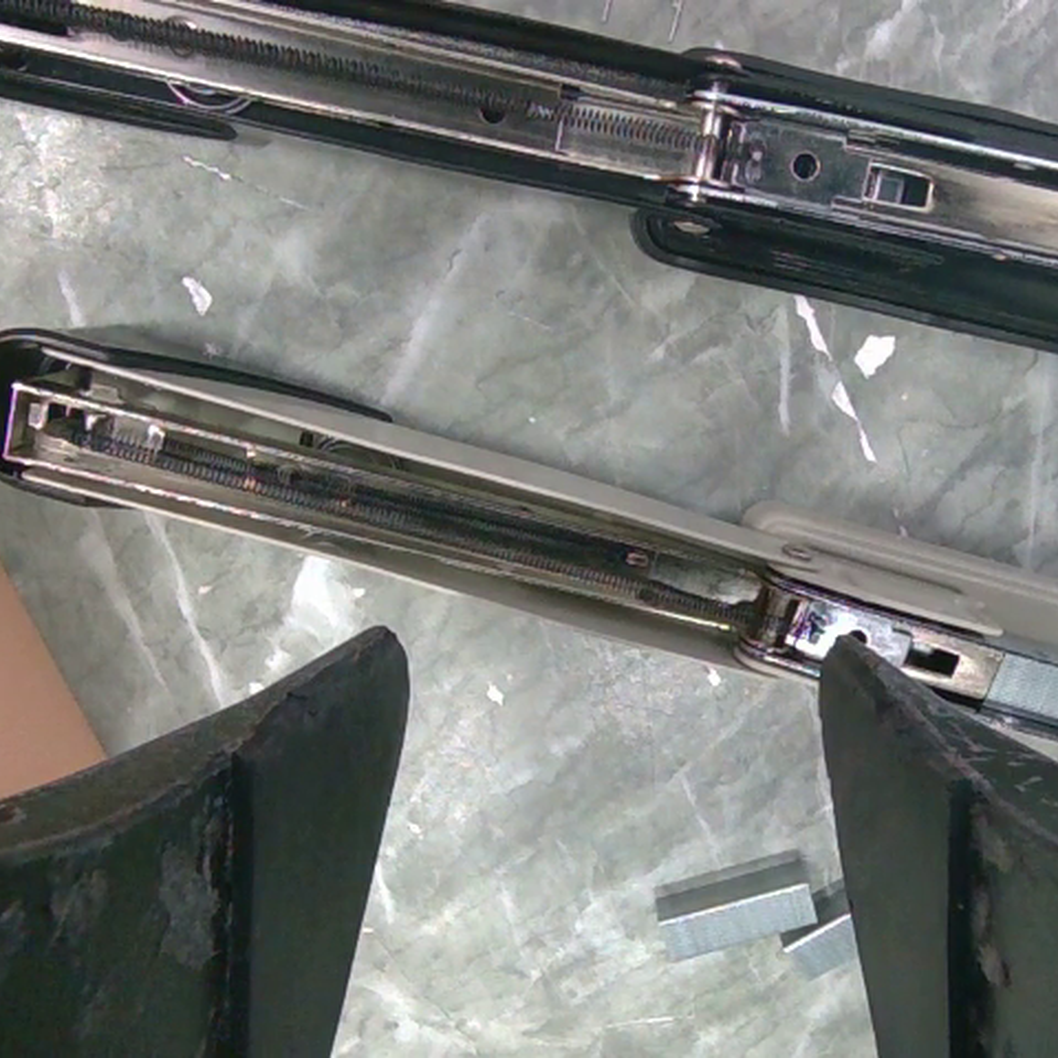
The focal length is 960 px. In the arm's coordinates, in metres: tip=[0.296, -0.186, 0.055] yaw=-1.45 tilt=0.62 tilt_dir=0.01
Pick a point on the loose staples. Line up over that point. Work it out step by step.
Loose staples: at (730, 909)
Spot straight below the gripper: (605, 592)
Error right in the picture ~ 0.029 m
Error up in the picture ~ -0.083 m
Picture right, in the arm's axes = (cos(yaw), sin(yaw)) = (cos(-1.45), sin(-1.45)) = (0.121, -0.993)
Picture up, in the arm's axes = (-sin(yaw), cos(yaw)) = (0.993, 0.121)
Move = error right * picture right + error up * picture up = 0.029 * (0.121, -0.993) + (-0.083) * (0.993, 0.121) = (-0.079, -0.039) m
Target = tip + move = (0.296, -0.186) + (-0.079, -0.039) = (0.217, -0.225) m
Distance to move = sqrt((-0.079)**2 + (-0.039)**2) = 0.088 m
Lined up to begin with (within 0.02 m)? 0.088 >= 0.02, so no
